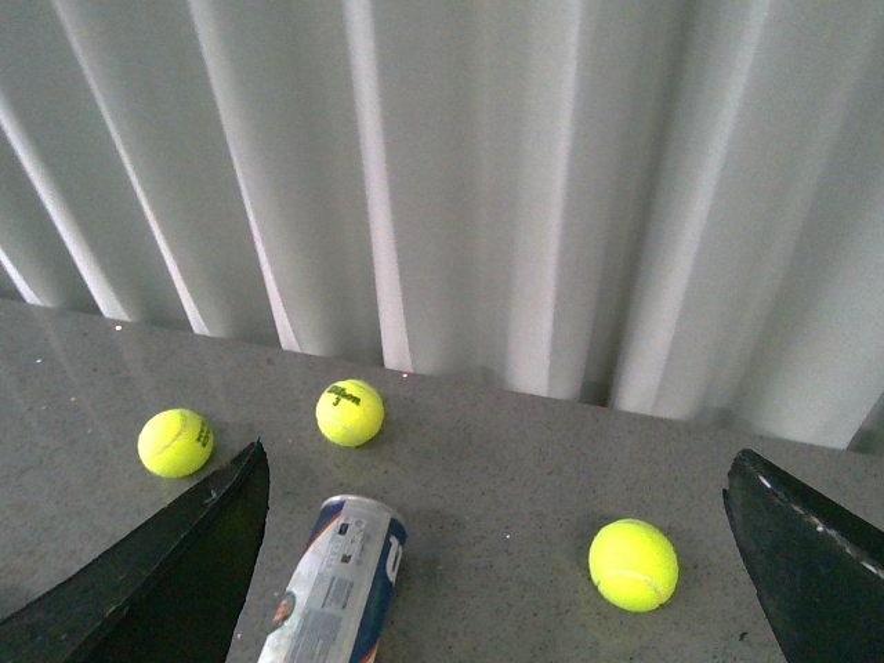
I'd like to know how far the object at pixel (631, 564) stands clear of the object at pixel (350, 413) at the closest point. approx. 0.23 meters
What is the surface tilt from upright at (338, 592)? approx. 77°
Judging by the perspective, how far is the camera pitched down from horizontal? approx. 38°
